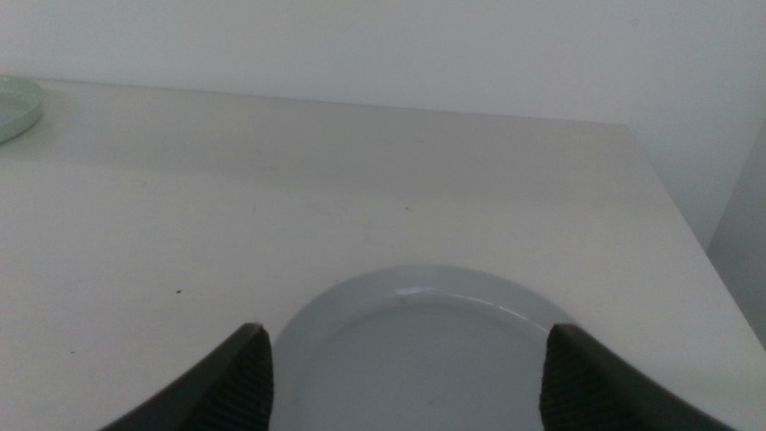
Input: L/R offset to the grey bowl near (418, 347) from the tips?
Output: right 15 millimetres
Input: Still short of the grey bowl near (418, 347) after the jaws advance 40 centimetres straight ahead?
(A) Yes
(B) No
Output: (B) No
